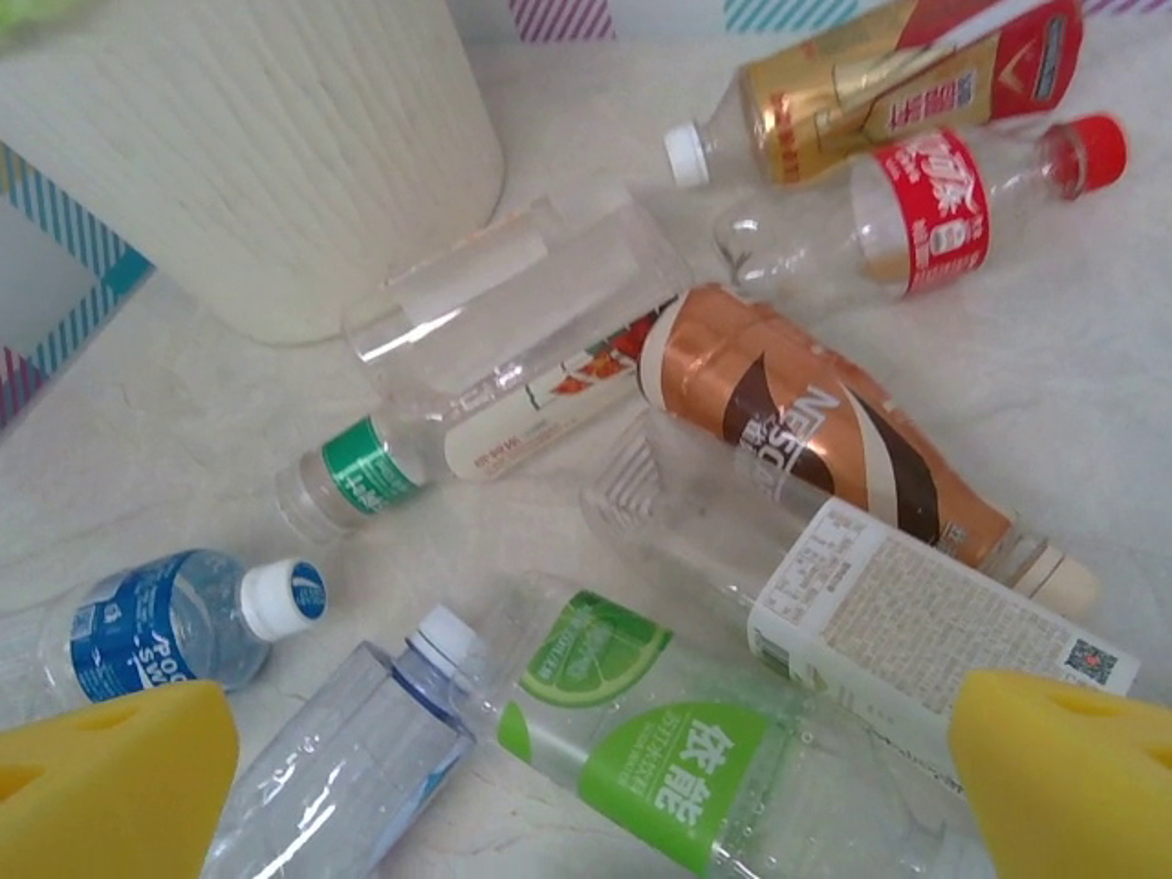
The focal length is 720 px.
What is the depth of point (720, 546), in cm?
21.7
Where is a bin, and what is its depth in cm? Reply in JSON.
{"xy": [275, 165], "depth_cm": 33.4}
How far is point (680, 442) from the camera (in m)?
0.263
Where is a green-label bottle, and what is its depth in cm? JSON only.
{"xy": [671, 781], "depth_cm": 19.2}
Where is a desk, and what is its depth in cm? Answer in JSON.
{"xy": [1138, 456], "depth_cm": 25.3}
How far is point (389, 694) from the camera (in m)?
0.242
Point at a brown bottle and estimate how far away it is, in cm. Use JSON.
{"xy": [824, 431], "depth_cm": 23.6}
